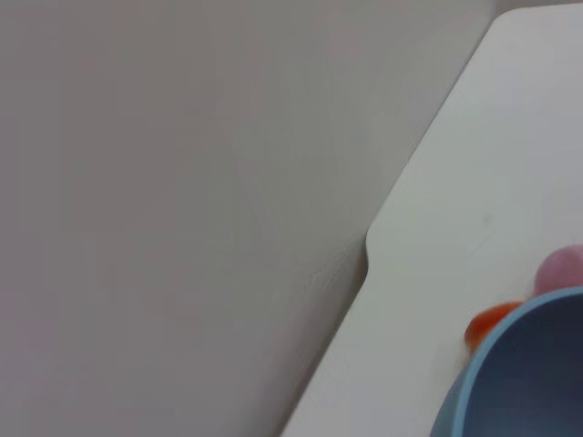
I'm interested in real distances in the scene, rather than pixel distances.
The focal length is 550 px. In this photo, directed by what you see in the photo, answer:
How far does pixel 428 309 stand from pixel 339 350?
0.253 feet

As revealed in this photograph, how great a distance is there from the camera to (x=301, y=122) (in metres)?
0.409

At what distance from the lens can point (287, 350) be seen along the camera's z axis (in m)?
0.442

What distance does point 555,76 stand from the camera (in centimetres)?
57.8

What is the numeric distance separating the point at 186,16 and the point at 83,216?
121 mm

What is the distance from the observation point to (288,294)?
17.05 inches

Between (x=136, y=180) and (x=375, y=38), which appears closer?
(x=136, y=180)

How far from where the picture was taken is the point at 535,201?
0.469 metres

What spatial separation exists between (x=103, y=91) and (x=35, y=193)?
0.059 m

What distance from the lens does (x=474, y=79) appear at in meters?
0.626

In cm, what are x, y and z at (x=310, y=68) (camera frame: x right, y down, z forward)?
(1.8, -11.2, 40.7)

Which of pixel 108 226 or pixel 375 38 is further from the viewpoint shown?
pixel 375 38

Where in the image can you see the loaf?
[487, 321]

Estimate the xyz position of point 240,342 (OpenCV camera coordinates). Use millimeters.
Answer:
(-32, 87, 396)

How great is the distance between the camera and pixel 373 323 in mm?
444

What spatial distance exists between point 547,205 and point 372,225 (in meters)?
0.148

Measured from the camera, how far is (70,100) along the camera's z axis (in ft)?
0.851

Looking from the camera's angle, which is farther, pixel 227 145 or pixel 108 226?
pixel 227 145
